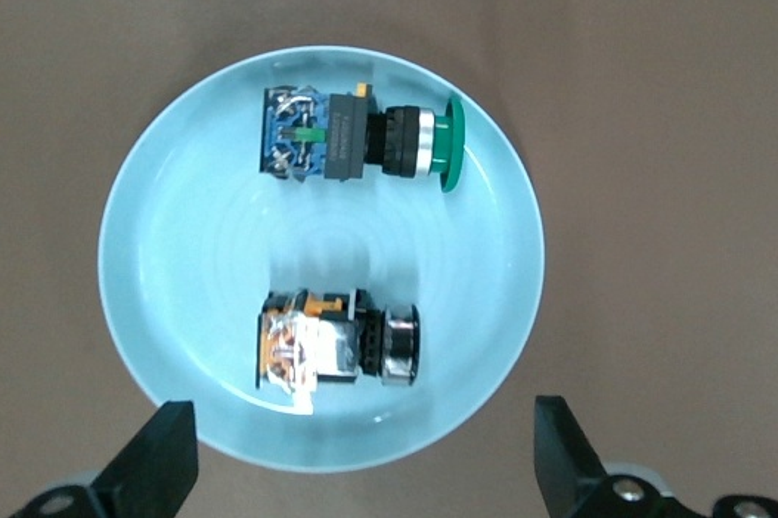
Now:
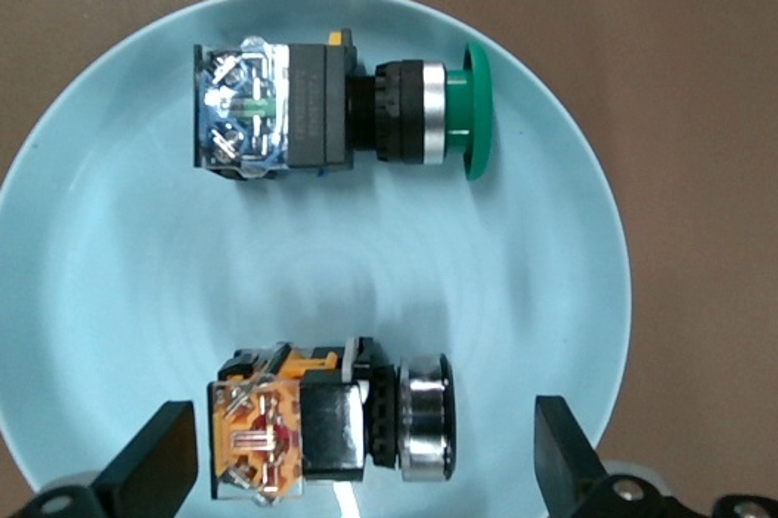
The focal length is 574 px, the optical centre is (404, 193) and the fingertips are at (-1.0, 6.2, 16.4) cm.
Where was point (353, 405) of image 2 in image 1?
[353, 335]
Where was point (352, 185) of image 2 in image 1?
[360, 184]
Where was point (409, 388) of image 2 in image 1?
[391, 326]
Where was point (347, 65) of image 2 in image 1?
[368, 109]
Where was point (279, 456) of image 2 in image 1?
[302, 364]
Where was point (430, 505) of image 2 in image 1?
[395, 401]
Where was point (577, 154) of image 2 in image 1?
[519, 181]
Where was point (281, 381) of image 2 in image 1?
[306, 316]
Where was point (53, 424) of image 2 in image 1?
[142, 336]
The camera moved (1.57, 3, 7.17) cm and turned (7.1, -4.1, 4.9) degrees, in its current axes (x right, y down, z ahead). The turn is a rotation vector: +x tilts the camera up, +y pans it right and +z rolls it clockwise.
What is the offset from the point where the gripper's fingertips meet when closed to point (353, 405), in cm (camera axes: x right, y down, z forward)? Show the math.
Same point in image 1: (353, 335)
Lens distortion: small
With the camera's turn undone = (353, 335) rotated by (-7.1, 4.1, -4.9) degrees = (409, 415)
Shift in x = 409 − 353 = 56 px
Pixels from centre = 409 − 404 = 5 px
Depth = (focal length × move right − pixels from centre × move ahead) / shift = (574 × 1.57 − 5 × 7.17) / 56 = (901.18 − 35.85) / 56 = 865.33 / 56 = 15.5 cm
Right of the camera = (x − centre x) × depth / focal length = (353 − 404) × 15.5 / 574 = -1.4 cm
Down from the camera = (y − centre y) × depth / focal length = (405 − 193) × 15.5 / 574 = 5.7 cm
Offset = (right, down, depth) − fingertips = (-1.4, 5.7, 15.5) − (-1.0, 6.2, 16.4) = (-0.4, -0.5, -0.9) cm
Would the fingertips close on that exact spot? yes
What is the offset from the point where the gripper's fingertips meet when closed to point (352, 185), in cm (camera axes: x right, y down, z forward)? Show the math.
Same point in image 1: (360, 184)
Lens distortion: small
With the camera's turn undone = (360, 184) rotated by (-7.1, 4.1, -4.9) degrees = (403, 257)
Shift in y = 257 − 185 = 72 px
Pixels from centre = 257 − 193 = 64 px
Depth = (focal length × move down − pixels from centre × move ahead) / shift = (574 × 3 − 64 × 7.17) / 72 = (1722 − 458.88) / 72 = 1263.12 / 72 = 17.5 cm
Right of the camera = (x − centre x) × depth / focal length = (352 − 404) × 17.5 / 574 = -1.6 cm
Down from the camera = (y − centre y) × depth / focal length = (185 − 193) × 17.5 / 574 = -0.2 cm
Offset = (right, down, depth) − fingertips = (-1.6, -0.2, 17.5) − (-1.0, 6.2, 16.4) = (-0.6, -6.4, 1.1) cm
Would the fingertips close on that exact spot? no
